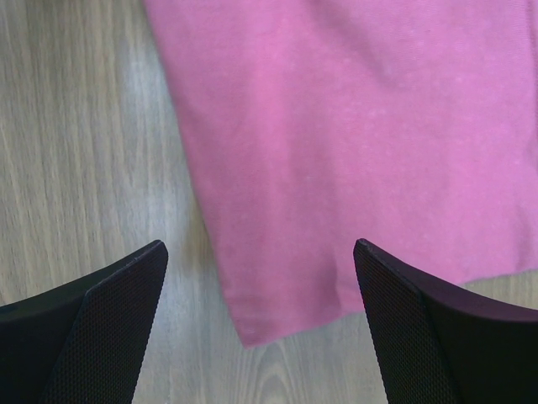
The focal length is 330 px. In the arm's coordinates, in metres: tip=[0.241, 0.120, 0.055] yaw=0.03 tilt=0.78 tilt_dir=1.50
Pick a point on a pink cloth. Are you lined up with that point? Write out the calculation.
Pink cloth: at (340, 121)
Spot straight below the gripper: (253, 230)
Error right in the picture ≈ 0.051 m
Error up in the picture ≈ 0.063 m
Picture right, in the arm's axes = (cos(yaw), sin(yaw)) = (cos(0.03), sin(0.03)) = (1.000, 0.030)
Picture up, in the arm's axes = (-sin(yaw), cos(yaw)) = (-0.030, 1.000)
Move = error right × picture right + error up × picture up = 0.051 × (1.000, 0.030) + 0.063 × (-0.030, 1.000) = (0.049, 0.065) m
New position = tip + move = (0.241, 0.120) + (0.049, 0.065) = (0.290, 0.185) m
Distance to move = √(0.049² + 0.065²) = 0.081 m
Lined up (within 0.02 m)? 0.081 ≥ 0.02, so no
